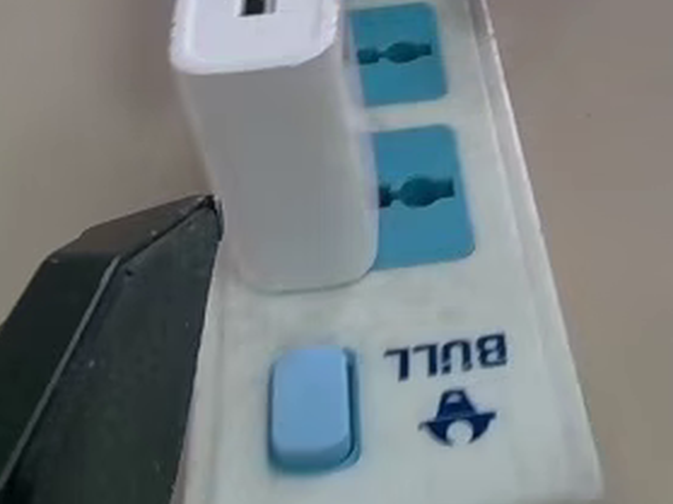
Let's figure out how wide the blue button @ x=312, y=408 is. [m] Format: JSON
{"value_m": 0.013}
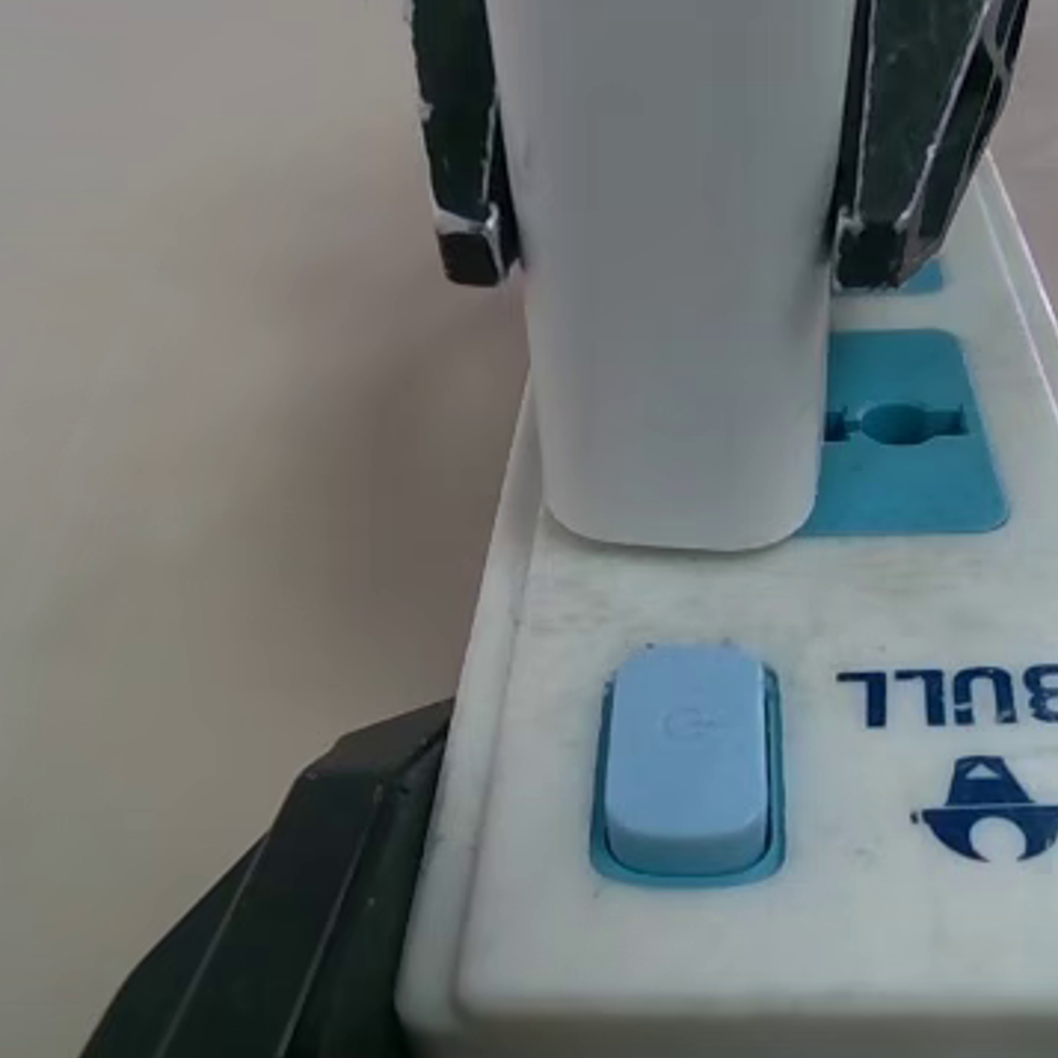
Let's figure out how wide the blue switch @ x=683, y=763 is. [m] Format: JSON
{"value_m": 0.012}
